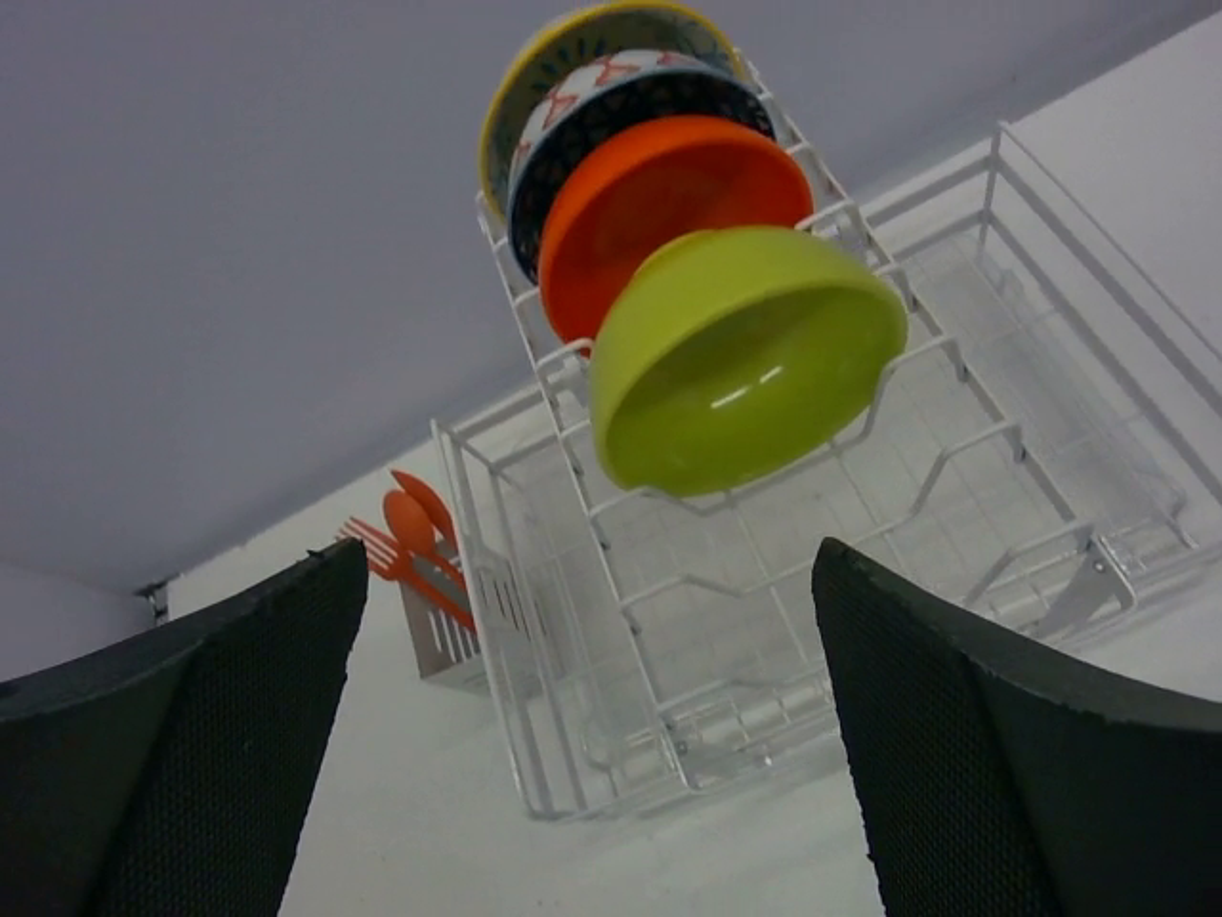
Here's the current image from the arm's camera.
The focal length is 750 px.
Question: i need the depth for the patterned bowl at (x=600, y=29)
[centimeters]
Answer: 27.8 cm

Question: Could you check which is nearer to the camera, the lime green bowl at (x=749, y=339) or the dish rack at (x=1024, y=469)?
Answer: The lime green bowl

Question: Am I right that the lime green bowl at (x=749, y=339) is wider than 25 cm? Answer yes or no.
Answer: No

